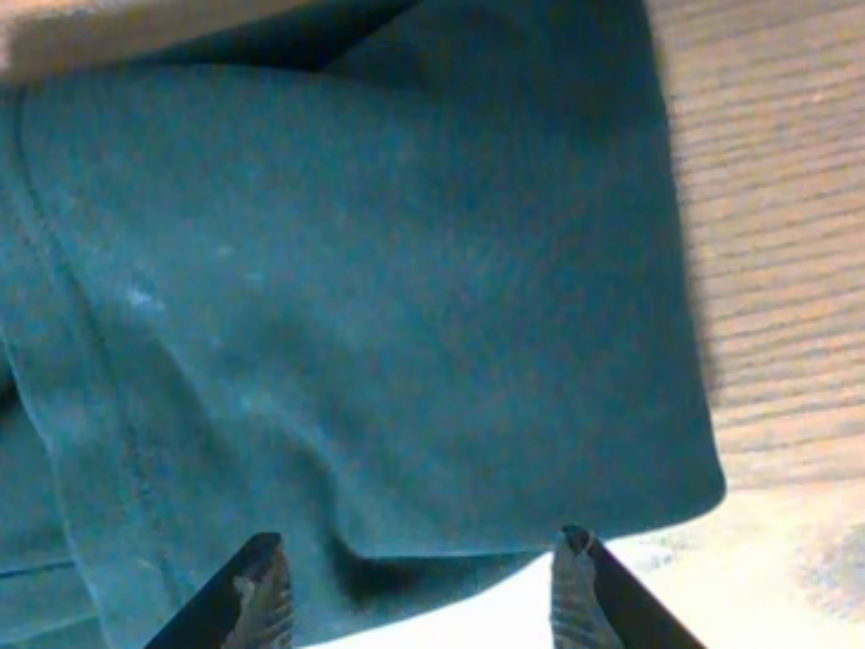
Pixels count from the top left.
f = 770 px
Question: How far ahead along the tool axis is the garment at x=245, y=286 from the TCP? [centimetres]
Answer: about 9.7 centimetres

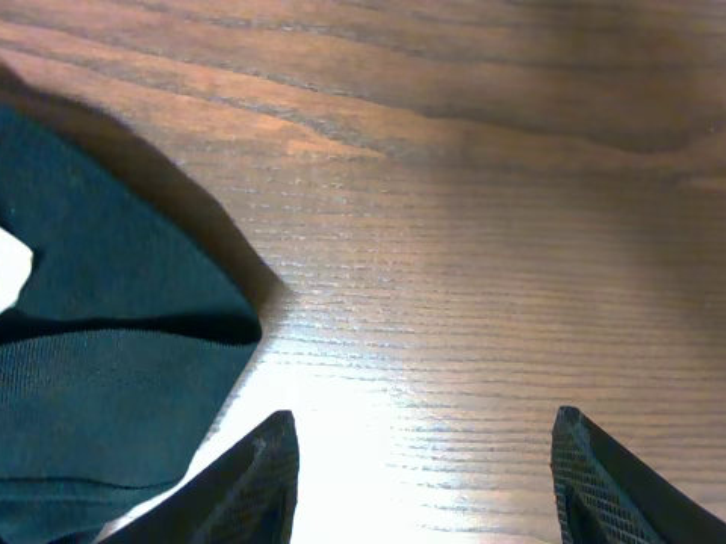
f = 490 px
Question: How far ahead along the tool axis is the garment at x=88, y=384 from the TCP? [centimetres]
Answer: about 6.6 centimetres

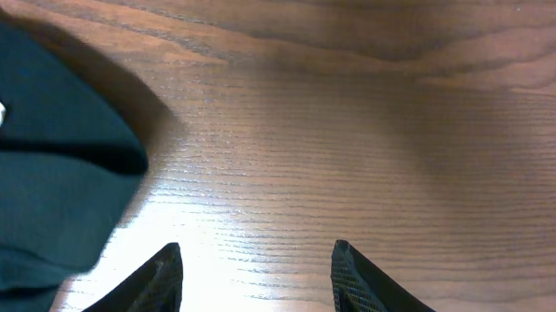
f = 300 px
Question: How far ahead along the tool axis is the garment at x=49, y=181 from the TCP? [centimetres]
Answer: about 9.2 centimetres

